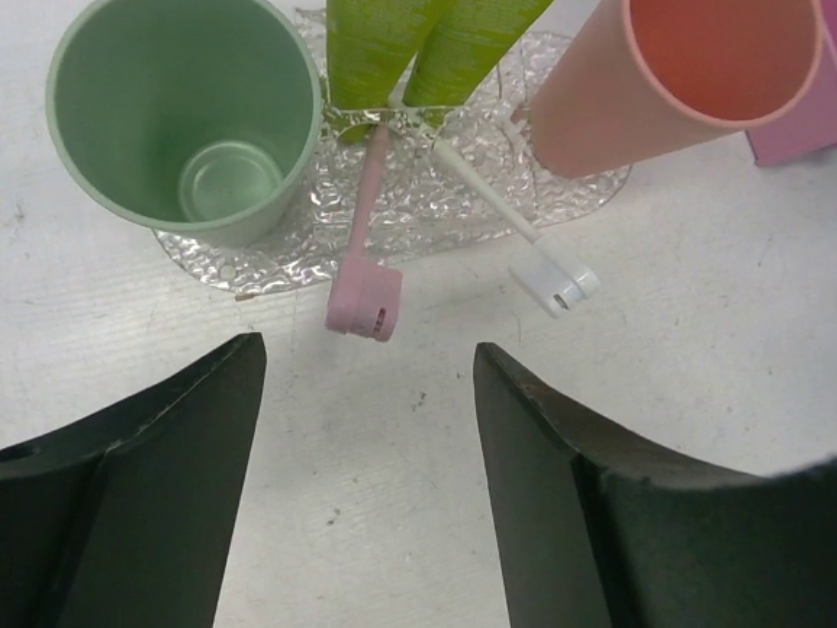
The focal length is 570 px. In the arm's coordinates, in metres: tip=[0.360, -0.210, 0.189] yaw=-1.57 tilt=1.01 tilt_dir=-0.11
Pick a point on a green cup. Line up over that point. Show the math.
Green cup: pixel (183, 90)
Spot straight below the gripper: (326, 351)
Error right in the image ≈ -0.070 m
Error up in the image ≈ 0.112 m
Image right, in the arm's axes = (cos(yaw), sin(yaw)) = (cos(-1.57), sin(-1.57)) = (0.001, -1.000)
Image up, in the arm's axes = (-sin(yaw), cos(yaw)) = (1.000, 0.001)
Move = error right · image right + error up · image up = -0.070 · (0.001, -1.000) + 0.112 · (1.000, 0.001) = (0.112, 0.070) m
Goal = tip + move = (0.360, -0.210) + (0.112, 0.070) = (0.472, -0.140) m
Length of the move = √(0.112² + 0.070²) = 0.132 m
Lined up already (within 0.02 m)? 0.132 ≥ 0.02, so no
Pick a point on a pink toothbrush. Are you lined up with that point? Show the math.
Pink toothbrush: pixel (364, 302)
Spot straight below the gripper: (326, 351)
Error right in the image ≈ 0.002 m
Error up in the image ≈ 0.015 m
Image right, in the arm's axes = (cos(yaw), sin(yaw)) = (cos(-1.57), sin(-1.57)) = (0.001, -1.000)
Image up, in the arm's axes = (-sin(yaw), cos(yaw)) = (1.000, 0.001)
Move = error right · image right + error up · image up = 0.002 · (0.001, -1.000) + 0.015 · (1.000, 0.001) = (0.015, -0.002) m
Goal = tip + move = (0.360, -0.210) + (0.015, -0.002) = (0.375, -0.212) m
Length of the move = √(0.015² + (-0.002)²) = 0.015 m
Lined up (within 0.02 m)? 0.015 < 0.02, so yes
